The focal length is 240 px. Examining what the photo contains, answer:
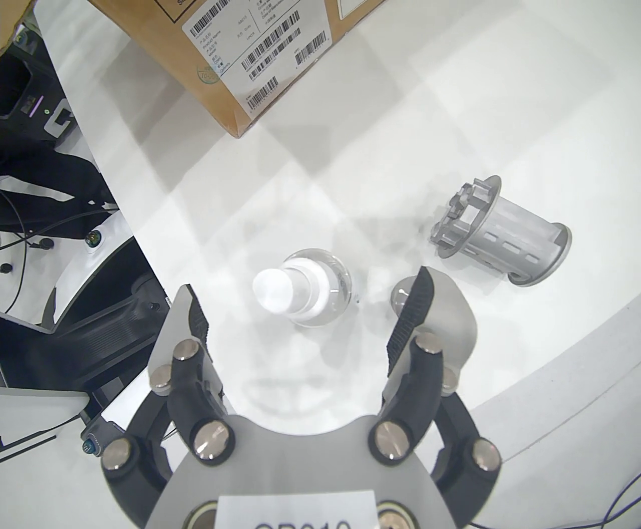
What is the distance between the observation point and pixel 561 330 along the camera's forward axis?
16.7 cm

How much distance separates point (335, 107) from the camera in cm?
21.2

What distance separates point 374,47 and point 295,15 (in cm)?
7.7

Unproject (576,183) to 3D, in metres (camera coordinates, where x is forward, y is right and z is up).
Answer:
(0.164, 0.195, 0.063)

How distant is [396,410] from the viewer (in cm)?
6.5

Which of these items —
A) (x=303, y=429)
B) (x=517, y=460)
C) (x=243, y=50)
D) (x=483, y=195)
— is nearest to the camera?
(x=483, y=195)

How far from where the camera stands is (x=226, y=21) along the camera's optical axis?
146 millimetres

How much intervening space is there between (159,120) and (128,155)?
6.0cm

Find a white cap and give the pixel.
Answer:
(273, 290)

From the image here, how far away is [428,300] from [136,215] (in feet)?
1.07

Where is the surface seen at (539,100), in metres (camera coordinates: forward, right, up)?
(0.170, 0.176, 0.131)

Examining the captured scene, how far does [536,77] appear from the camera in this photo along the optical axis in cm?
17.0

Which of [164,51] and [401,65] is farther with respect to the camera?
[401,65]

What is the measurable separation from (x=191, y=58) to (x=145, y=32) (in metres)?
0.03

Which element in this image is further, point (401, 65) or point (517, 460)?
point (517, 460)

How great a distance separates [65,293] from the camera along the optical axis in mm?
652

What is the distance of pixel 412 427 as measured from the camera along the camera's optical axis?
0.205 ft

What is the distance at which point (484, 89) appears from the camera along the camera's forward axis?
18.1 cm
